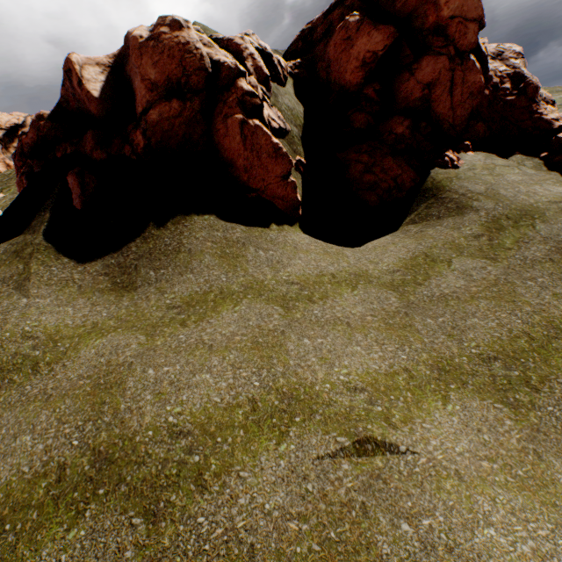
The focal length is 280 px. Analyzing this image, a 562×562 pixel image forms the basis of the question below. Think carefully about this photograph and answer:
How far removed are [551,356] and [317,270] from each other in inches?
211

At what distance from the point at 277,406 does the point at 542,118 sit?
16.3 meters

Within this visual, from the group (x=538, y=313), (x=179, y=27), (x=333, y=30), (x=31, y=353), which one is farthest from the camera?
(x=333, y=30)

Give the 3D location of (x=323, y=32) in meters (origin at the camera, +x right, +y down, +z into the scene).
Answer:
(2.06, -11.99, 13.58)

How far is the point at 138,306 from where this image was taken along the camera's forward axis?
22.9ft

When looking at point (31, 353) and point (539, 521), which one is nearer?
point (539, 521)

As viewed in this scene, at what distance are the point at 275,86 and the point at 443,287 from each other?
10660 mm

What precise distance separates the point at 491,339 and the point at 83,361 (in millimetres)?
8667

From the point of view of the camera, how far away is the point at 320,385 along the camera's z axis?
5.12 m

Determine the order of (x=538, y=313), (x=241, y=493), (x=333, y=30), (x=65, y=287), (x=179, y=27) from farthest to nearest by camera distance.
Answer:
1. (x=333, y=30)
2. (x=179, y=27)
3. (x=65, y=287)
4. (x=538, y=313)
5. (x=241, y=493)

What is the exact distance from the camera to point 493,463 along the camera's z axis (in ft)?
14.3

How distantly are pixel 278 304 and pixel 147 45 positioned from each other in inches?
338

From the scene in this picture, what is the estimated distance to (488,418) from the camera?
16.2ft

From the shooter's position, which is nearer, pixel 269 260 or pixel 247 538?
pixel 247 538

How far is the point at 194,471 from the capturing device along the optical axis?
407 cm

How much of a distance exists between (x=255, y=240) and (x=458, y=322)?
5703 millimetres

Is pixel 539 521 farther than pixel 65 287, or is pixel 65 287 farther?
pixel 65 287

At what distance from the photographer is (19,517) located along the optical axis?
394cm

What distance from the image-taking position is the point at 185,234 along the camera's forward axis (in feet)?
27.0

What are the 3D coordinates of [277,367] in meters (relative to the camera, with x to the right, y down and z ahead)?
(-0.06, 1.65, 5.35)

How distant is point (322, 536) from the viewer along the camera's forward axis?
350cm

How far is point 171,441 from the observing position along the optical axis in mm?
4355

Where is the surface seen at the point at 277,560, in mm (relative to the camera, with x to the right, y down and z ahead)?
(-47, 3342, 3357)
